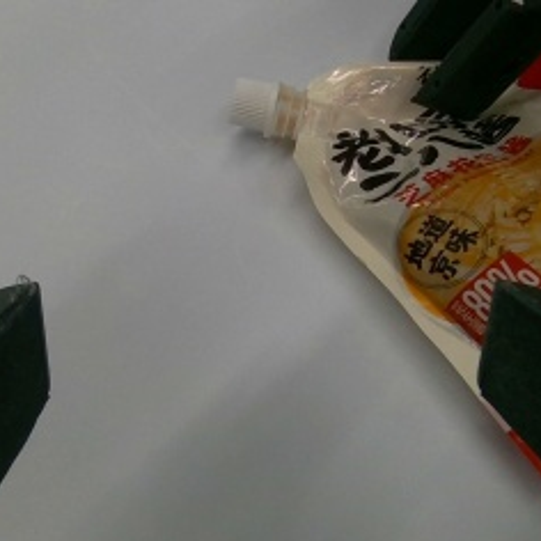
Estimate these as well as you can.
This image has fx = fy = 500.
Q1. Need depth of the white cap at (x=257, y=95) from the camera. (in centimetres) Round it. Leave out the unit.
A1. 18

